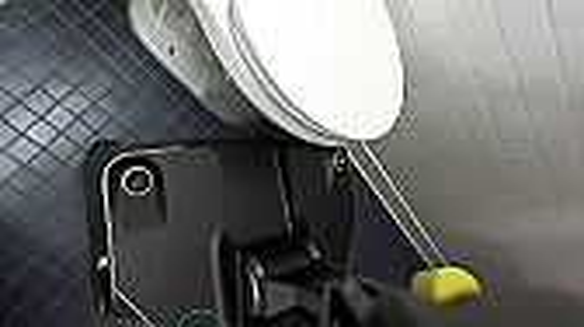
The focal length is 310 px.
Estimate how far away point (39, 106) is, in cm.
72.9
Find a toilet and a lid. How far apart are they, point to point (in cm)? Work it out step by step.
Toilet: pixel (286, 64), depth ≈ 54.5 cm
Lid: pixel (318, 43), depth ≈ 58.3 cm
Difference in the image plane ≈ 7.9 cm
Depth difference = 58.3 - 54.5 = 3.8 cm
Straight-line distance = √(difference in the image plane² + depth difference²) = √(7.9² + 3.8²) = 8.8 cm
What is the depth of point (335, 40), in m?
0.609
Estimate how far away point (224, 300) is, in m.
0.656
